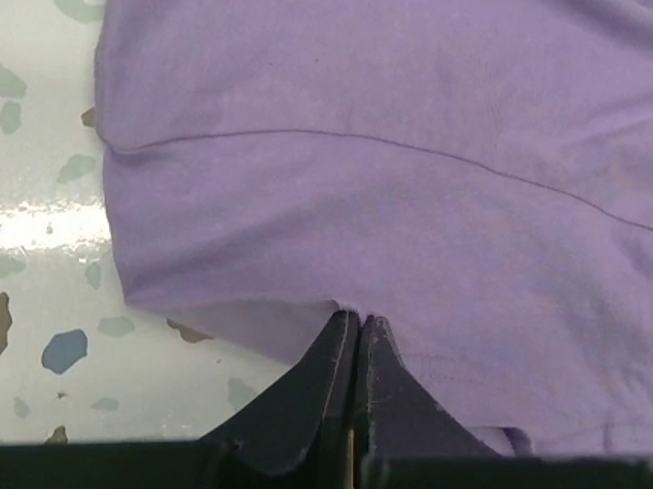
nearest to cam (the surface at (281,71)|the surface at (352,385)):
The surface at (352,385)
line length the surface at (353,302) to the surface at (518,108):
10.5 cm
distance camera to the surface at (296,24):
22.9 cm
the surface at (353,302) z-depth:
22.2 cm
distance from camera to the surface at (135,370):
21.0 cm
